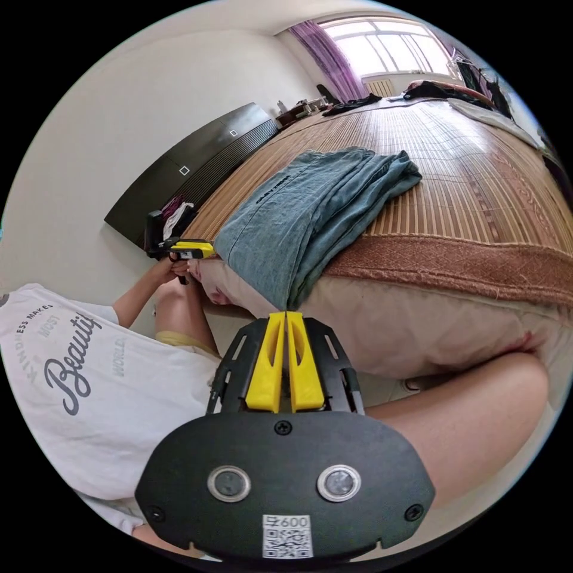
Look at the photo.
Operator: Checking: how far is the spot at pixel 181,184 from my camera right now?
Robot: 1995 millimeters.
Operator: Find which of the spot at pixel 336,190 and the spot at pixel 406,190 lies farther from the camera.
Robot: The spot at pixel 336,190.
Operator: farther from camera: the spot at pixel 215,154 or the spot at pixel 314,174?
Robot: The spot at pixel 215,154.
Operator: Which has more distance from the camera: the spot at pixel 210,158 or the spot at pixel 373,171?
Robot: The spot at pixel 210,158.
Operator: Any idea how far the spot at pixel 406,190 is from the spot at pixel 215,154?
Robot: 3289 millimeters.
